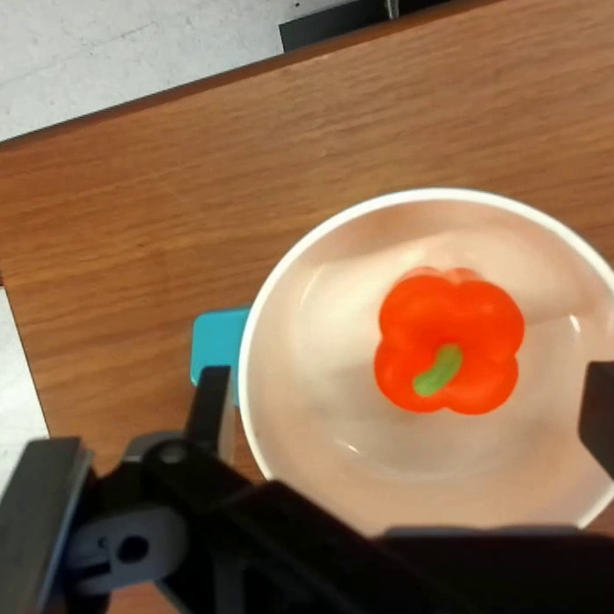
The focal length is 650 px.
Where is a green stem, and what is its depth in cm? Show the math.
Pixel: (438, 371)
Edges: (418, 395), (459, 348)
Apparent span = √((459 − 418)² + (395 − 348)²) = 62 px
Actual span ≈ 2.0 cm
Depth = focal length × actual span / apparent span = 650 × 2.0 / 62 = 21.0 cm
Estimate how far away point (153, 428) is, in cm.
30.2
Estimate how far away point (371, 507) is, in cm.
23.8
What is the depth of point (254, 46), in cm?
96.7
